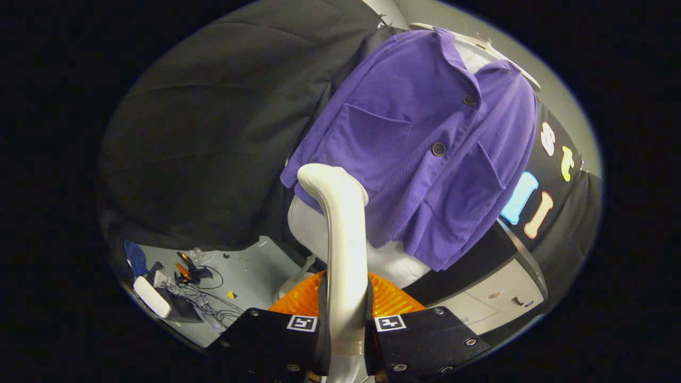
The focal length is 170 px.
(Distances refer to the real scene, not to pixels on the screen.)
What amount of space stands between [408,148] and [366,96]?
0.127 m

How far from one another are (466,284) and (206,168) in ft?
3.259

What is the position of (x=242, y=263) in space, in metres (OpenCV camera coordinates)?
(-0.715, 0.513, 0.979)

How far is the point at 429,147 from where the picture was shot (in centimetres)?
21.7

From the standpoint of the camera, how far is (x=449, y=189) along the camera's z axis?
0.224m

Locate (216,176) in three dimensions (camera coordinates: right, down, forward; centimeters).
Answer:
(-59.7, -11.5, 64.1)

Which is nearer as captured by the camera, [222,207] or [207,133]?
[207,133]

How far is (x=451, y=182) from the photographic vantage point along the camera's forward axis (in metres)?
0.219

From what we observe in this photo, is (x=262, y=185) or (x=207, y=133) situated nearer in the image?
(x=207, y=133)

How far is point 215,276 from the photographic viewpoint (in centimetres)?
80.3

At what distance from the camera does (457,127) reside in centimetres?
19.3

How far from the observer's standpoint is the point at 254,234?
101.8 centimetres

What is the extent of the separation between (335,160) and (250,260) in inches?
44.82

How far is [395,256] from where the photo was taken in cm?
26.4

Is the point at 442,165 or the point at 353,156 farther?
the point at 353,156

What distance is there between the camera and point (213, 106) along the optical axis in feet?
1.428

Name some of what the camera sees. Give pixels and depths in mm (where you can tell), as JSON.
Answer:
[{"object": "garment steamer", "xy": [340, 223], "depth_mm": 126}, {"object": "white torso form", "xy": [394, 260], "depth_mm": 264}, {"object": "white hanger", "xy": [489, 49]}, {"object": "white box", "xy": [151, 296]}, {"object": "purple button-up shirt", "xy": [420, 149], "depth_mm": 221}, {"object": "grey floor", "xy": [250, 271], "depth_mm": 963}]

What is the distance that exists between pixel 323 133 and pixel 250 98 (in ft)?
1.808
